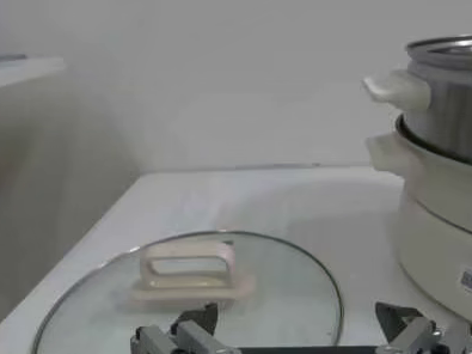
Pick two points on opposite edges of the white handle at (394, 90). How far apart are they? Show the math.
Actual span ≈ 5.0 cm
Edges: (366, 90), (429, 90)
Span in the image = 429 − 366 = 63 px
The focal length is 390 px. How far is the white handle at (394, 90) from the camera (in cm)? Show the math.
Depth = focal length × actual span ÷ span in the image = 390 × 5.0 ÷ 63 = 31.0 cm
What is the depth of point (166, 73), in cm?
65.2
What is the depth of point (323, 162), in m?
0.708
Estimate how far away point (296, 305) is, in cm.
38.2
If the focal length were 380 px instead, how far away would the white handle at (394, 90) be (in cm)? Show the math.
Depth = focal length × actual span ÷ span in the image = 380 × 5.0 ÷ 63 = 30.2 cm
